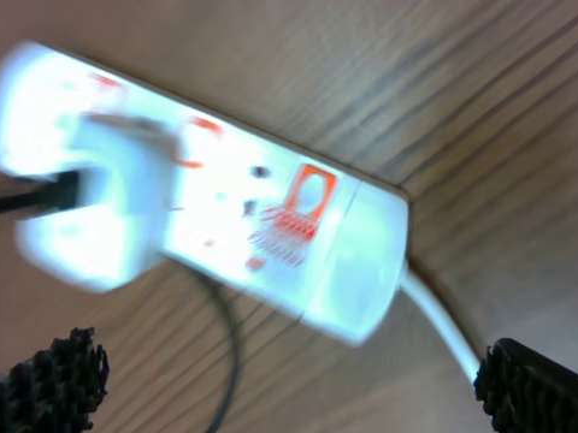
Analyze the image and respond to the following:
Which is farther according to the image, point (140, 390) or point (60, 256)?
point (140, 390)

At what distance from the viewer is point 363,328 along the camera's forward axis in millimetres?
171

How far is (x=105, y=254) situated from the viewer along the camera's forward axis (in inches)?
6.54

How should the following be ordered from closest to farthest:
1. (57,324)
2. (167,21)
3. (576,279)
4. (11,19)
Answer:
(576,279), (167,21), (11,19), (57,324)

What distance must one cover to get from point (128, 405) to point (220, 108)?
0.201 m

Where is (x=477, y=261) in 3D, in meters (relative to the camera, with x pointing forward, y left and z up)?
(0.174, -0.085, -0.020)

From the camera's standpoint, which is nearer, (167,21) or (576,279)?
(576,279)

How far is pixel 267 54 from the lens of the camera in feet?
0.597

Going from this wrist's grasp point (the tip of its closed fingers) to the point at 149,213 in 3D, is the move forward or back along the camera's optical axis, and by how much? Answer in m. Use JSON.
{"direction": "forward", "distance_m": 0.066}

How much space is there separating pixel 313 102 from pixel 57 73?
125 millimetres

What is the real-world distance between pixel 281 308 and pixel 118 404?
141 mm

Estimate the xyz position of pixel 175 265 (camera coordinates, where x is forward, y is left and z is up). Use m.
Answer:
(0.222, 0.064, -0.027)

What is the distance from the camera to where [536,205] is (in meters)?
0.162

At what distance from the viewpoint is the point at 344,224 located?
16.1 centimetres

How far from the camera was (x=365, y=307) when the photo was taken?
6.62 inches

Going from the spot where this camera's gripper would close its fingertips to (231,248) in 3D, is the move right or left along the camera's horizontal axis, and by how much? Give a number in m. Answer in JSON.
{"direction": "left", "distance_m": 0.029}

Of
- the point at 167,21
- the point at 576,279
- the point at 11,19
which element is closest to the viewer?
the point at 576,279

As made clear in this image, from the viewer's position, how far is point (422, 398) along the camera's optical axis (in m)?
0.196

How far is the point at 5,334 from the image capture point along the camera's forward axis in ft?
0.910

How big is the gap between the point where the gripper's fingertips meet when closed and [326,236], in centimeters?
7.6

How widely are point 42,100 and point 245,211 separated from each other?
117mm

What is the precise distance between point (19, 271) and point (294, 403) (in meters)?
0.197

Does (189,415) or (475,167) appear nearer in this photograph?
(475,167)

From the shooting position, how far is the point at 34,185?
24.1 cm

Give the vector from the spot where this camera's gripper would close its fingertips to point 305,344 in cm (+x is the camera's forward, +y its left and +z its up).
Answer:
(11.4, -0.6, -3.4)

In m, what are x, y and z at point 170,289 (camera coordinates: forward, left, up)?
(0.227, 0.068, -0.042)

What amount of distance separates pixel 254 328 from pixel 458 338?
0.104 metres
